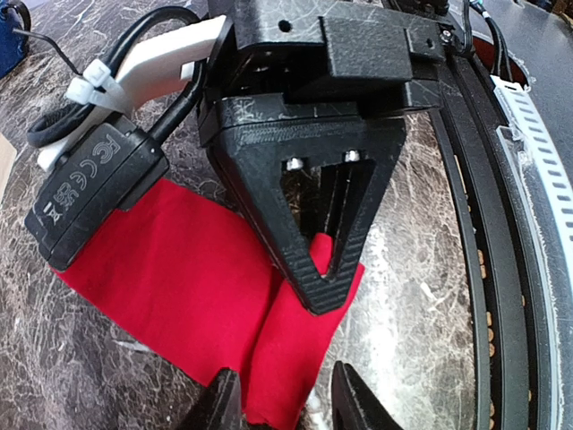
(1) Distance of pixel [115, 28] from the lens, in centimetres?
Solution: ~25.9 centimetres.
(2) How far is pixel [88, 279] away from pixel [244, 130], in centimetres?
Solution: ~12.0 centimetres.
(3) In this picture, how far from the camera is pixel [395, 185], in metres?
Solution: ~0.167 metres.
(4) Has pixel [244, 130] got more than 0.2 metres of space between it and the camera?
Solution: Nope.
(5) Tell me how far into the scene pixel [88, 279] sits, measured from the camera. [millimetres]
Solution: ~138 millimetres.
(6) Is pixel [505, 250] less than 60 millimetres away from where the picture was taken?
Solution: Nope.
